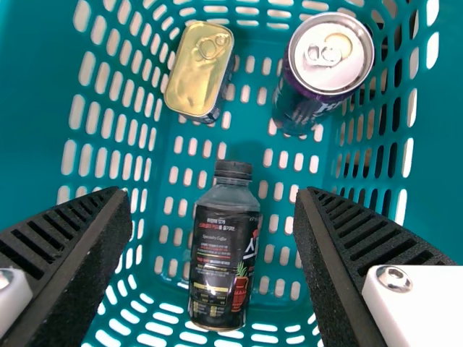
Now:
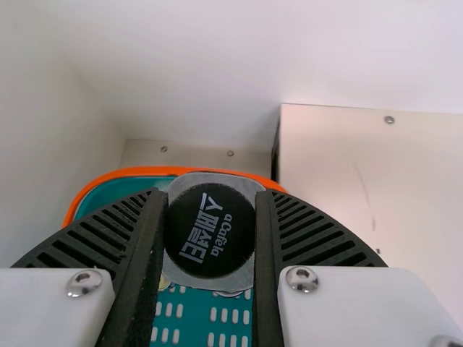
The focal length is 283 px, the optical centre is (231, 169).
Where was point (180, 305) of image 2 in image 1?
[222, 144]
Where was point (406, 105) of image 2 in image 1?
out of view
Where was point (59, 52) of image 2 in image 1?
out of view
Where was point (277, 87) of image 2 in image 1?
out of view
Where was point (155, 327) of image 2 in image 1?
[188, 169]
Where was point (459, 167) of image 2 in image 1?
out of view
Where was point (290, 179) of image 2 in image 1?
out of view
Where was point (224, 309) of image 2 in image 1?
[284, 152]
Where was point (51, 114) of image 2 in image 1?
out of view
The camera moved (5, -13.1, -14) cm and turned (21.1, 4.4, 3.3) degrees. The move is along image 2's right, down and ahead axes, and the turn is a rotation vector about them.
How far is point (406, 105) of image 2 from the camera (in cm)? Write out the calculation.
Same point in image 1: out of view, so can't triangulate
Estimated depth ~ 43.1 cm
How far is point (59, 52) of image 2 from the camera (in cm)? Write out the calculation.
Same point in image 1: out of view, so can't triangulate
Estimated depth ~ 38.1 cm
